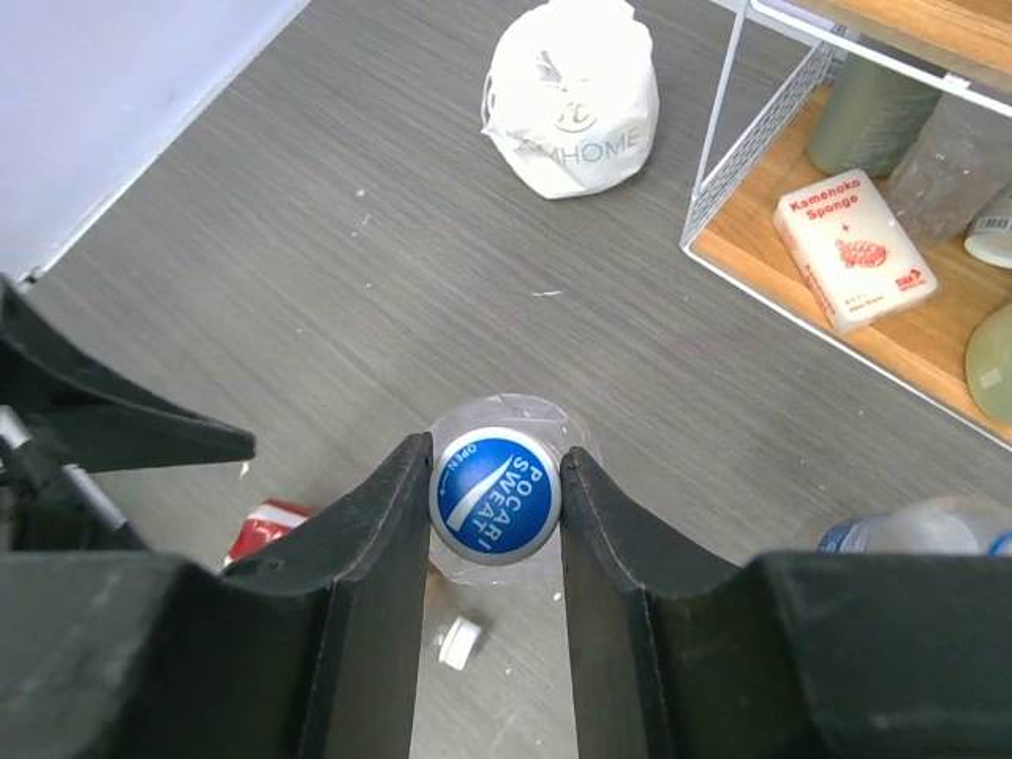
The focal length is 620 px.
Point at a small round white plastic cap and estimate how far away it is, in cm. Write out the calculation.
Pixel: (465, 633)
Edges: (448, 665), (470, 621)
Apparent size = sqrt((470 - 448)^2 + (665 - 621)^2) = 49 px
Physical size ≈ 3.1 cm
Depth = focal length * physical size / apparent size = 620 * 3.1 / 49 = 39.2 cm
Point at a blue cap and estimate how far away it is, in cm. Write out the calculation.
Pixel: (497, 489)
Edges: (495, 427), (495, 565)
Apparent size = 565 - 427 = 138 px
Physical size ≈ 2.9 cm
Depth = focal length * physical size / apparent size = 620 * 2.9 / 138 = 13.0 cm
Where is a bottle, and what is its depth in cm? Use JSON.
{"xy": [876, 111], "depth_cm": 41.5}
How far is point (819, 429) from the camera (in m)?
0.453
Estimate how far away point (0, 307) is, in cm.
18.1
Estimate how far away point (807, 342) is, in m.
0.472
